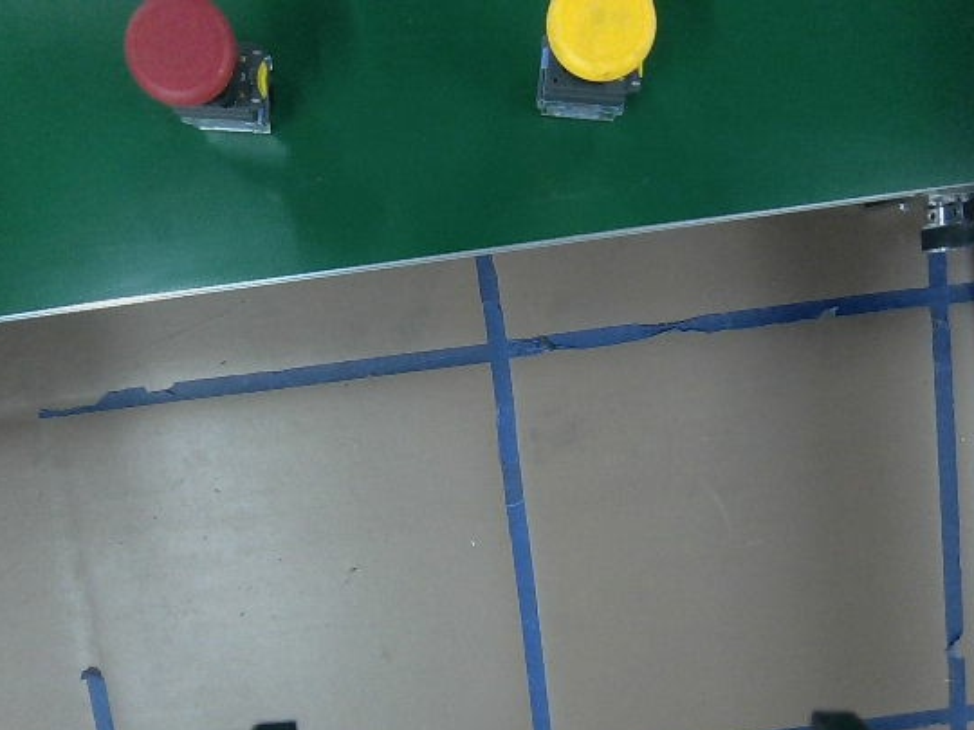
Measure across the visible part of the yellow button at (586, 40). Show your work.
Physical span ~ 4.0 cm
Opposite edges: (549, 40), (653, 40)
Apparent span = 653 - 549 = 104 px
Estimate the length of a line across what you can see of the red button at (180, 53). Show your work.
Physical span ~ 4.1 cm
Opposite edges: (127, 53), (237, 53)
Apparent span = 237 - 127 = 110 px
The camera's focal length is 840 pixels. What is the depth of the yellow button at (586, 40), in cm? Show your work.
Distance from the camera = focal length * physical span / apparent span = 840 * 4.0 / 104 = 32.3 cm
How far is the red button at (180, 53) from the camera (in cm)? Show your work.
Distance from the camera = focal length * physical span / apparent span = 840 * 4.1 / 110 = 31.3 cm
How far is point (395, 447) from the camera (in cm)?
45.5
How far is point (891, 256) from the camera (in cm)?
44.4
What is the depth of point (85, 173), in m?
0.362
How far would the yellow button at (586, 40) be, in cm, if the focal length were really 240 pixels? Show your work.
Distance from the camera = focal length * physical span / apparent span = 240 * 4.0 / 104 = 9.2 cm
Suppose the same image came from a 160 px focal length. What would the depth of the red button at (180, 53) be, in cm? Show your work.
Distance from the camera = focal length * physical span / apparent span = 160 * 4.1 / 110 = 6.0 cm
